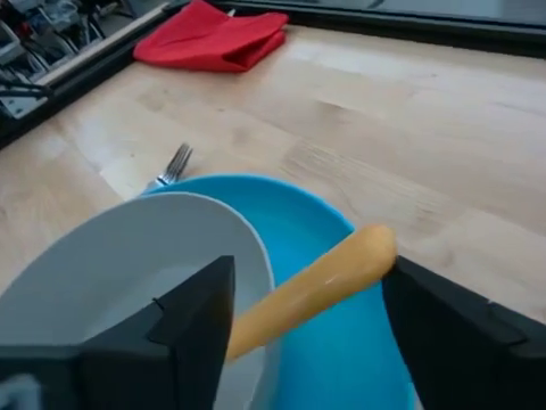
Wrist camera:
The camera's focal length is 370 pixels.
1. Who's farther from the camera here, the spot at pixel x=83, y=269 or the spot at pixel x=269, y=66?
Of the spot at pixel x=83, y=269 and the spot at pixel x=269, y=66, the more remote from the camera is the spot at pixel x=269, y=66.
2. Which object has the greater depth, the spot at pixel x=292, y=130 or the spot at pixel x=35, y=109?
Of the spot at pixel x=292, y=130 and the spot at pixel x=35, y=109, the more remote from the camera is the spot at pixel x=35, y=109.
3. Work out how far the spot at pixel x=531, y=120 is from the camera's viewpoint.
From where the picture was taken, the spot at pixel x=531, y=120 is about 24.3cm away.
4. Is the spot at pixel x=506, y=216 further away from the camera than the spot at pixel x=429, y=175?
No.
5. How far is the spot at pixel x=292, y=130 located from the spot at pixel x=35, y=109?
The 3D distance between the spot at pixel x=292, y=130 and the spot at pixel x=35, y=109 comes to 37.7cm.
